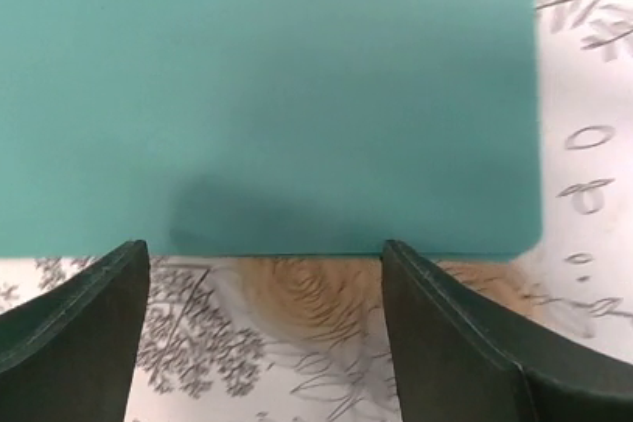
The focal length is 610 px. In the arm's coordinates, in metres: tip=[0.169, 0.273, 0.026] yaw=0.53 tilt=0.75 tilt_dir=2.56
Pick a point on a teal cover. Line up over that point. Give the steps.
Teal cover: at (76, 24)
Where the gripper would land: (283, 241)
Offset right in the picture ≈ -0.061 m
Offset up in the picture ≈ 0.056 m
Picture right, in the arm's axes = (cos(yaw), sin(yaw)) = (cos(0.53), sin(0.53)) = (0.863, 0.506)
Picture up, in the arm's axes = (-sin(yaw), cos(yaw)) = (-0.506, 0.863)
Move = offset right * picture right + offset up * picture up = -0.061 * (0.863, 0.506) + 0.056 * (-0.506, 0.863) = (-0.081, 0.017) m
New position = tip + move = (0.169, 0.273) + (-0.081, 0.017) = (0.088, 0.290) m
Distance to move = sqrt((-0.081)^2 + 0.017^2) = 0.083 m
Already lined up (within 0.02 m)? 0.083 >= 0.02, so no
